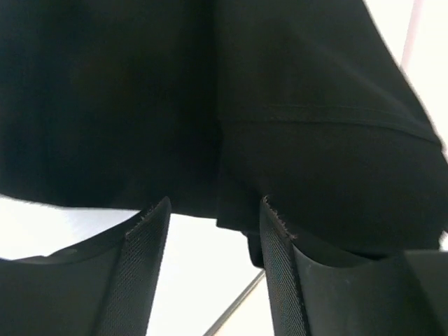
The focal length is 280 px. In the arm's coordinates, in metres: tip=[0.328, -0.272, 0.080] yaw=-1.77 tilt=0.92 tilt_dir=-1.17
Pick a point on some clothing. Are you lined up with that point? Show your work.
Clothing: pixel (217, 105)
Where the gripper would land if lowered straight down: (187, 188)
Gap right in the picture ≈ 0.026 m
Gap up in the picture ≈ 0.045 m
Picture right, in the arm's axes = (cos(yaw), sin(yaw)) = (cos(-1.77), sin(-1.77)) = (-0.198, -0.980)
Picture up, in the arm's axes = (-sin(yaw), cos(yaw)) = (0.980, -0.198)
Move = gap right × picture right + gap up × picture up = 0.026 × (-0.198, -0.980) + 0.045 × (0.980, -0.198) = (0.039, -0.034) m
Goal = tip + move = (0.328, -0.272) + (0.039, -0.034) = (0.367, -0.306) m
Length of the move = √(0.039² + (-0.034)²) = 0.052 m
Lined up (within 0.02 m)? 0.052 ≥ 0.02, so no
